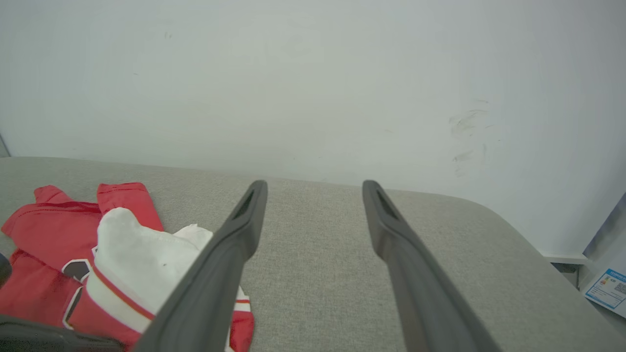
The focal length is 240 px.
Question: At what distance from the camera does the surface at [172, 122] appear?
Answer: 0.63 metres.

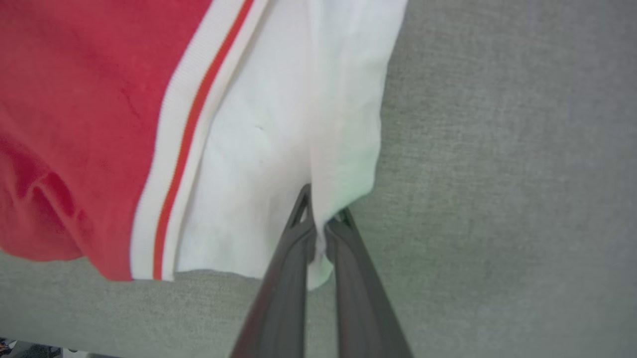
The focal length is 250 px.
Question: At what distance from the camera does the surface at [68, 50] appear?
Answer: 0.09 metres.

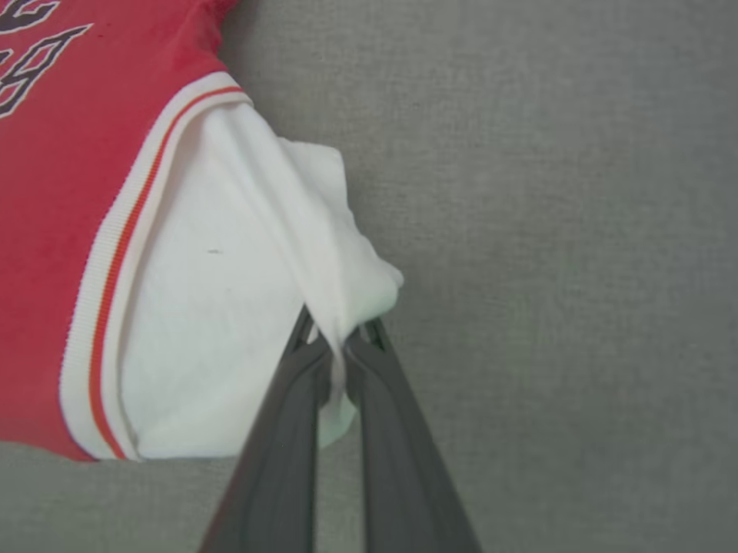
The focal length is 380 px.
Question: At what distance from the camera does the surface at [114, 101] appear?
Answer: 0.15 metres.

